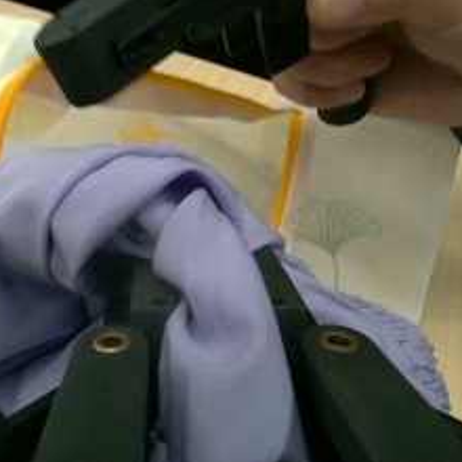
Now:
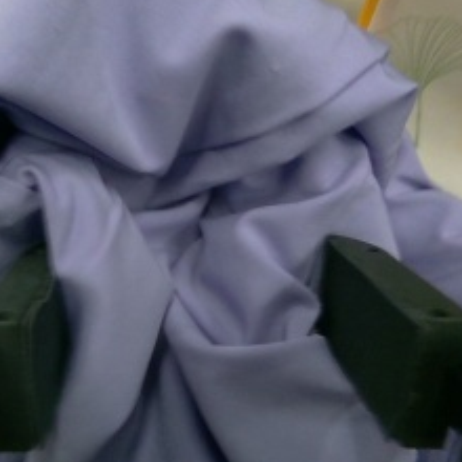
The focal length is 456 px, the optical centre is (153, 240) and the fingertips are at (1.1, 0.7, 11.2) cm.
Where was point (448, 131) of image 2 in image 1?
[362, 283]
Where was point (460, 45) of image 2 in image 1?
[355, 219]
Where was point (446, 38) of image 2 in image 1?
[343, 215]
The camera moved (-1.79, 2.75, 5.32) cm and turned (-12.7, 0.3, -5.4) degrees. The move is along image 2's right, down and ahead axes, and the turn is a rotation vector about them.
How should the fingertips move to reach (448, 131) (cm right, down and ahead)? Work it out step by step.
Match in image 1: (362, 283)
Lens distortion: small
Without the rotation = (362, 283) rotated by (12.7, -0.3, 5.4) degrees = (359, 201)
Parallax in x = 359 − 448 = -89 px
Pixels from centre = 359 − 153 = 206 px
Depth = (focal length × move right − pixels from centre × move ahead) ÷ parallax = (456 × (-1.79) − 206 × 5.32) ÷ (-89) = (-816.24 − 1095.92) ÷ (-89) = -1912.16 ÷ (-89) = 21.5 cm
Right of the camera = (x − centre x) × depth ÷ focal length = (448 − 153) × 21.5 ÷ 456 = 13.9 cm
Down from the camera = (y − centre y) × depth ÷ focal length = (131 − 240) × 21.5 ÷ 456 = -5.1 cm
Offset = (right, down, depth) − fingertips = (13.9, -5.1, 21.5) − (1.1, 0.7, 11.2) = (12.8, -5.8, 10.3) cm
Is that point where the fingertips would close? no
